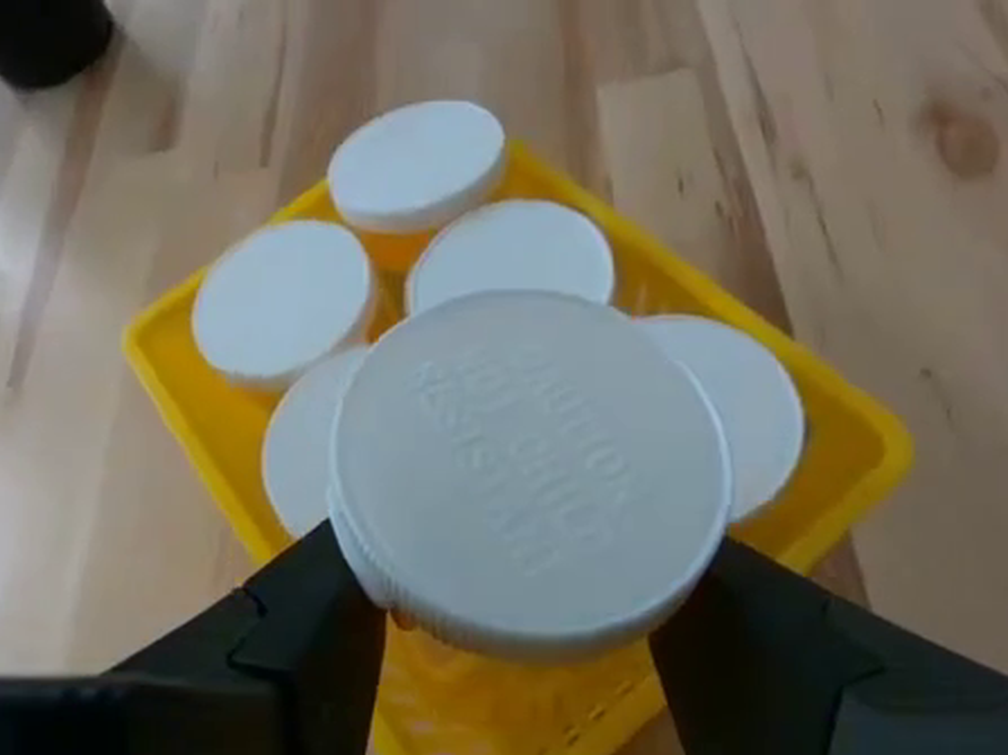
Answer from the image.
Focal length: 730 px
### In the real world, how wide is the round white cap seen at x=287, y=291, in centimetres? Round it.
About 4 centimetres, judging by the image.

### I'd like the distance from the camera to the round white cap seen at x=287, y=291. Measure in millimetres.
Roughly 170 millimetres.

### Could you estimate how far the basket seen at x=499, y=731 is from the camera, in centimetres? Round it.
Roughly 13 centimetres.

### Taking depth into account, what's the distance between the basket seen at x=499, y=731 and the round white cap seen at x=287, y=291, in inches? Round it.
Around 4 inches.

